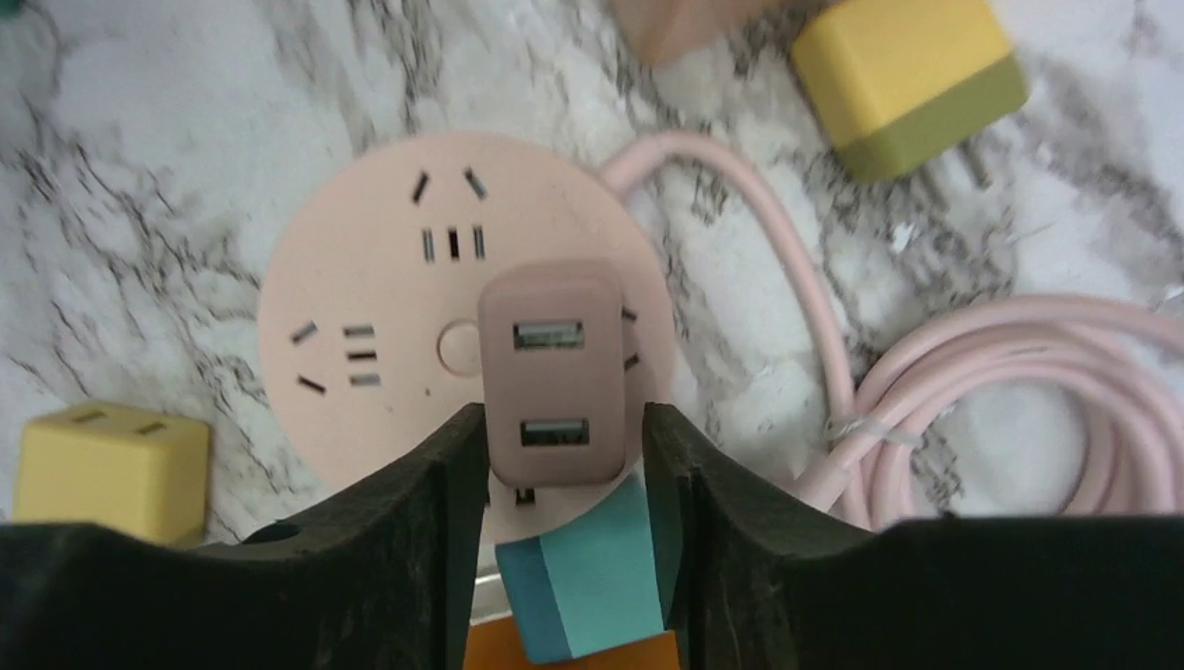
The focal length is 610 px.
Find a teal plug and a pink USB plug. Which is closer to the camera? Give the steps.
Teal plug: pixel (594, 572), depth ≈ 16.8 cm
Pink USB plug: pixel (550, 366), depth ≈ 11.1 cm
Depths: 11.1 < 16.8
Closer: pink USB plug
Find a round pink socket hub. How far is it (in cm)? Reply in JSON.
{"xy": [377, 293], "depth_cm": 15.2}
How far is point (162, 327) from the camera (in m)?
0.183
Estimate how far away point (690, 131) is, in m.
0.171
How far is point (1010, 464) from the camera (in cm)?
19.0
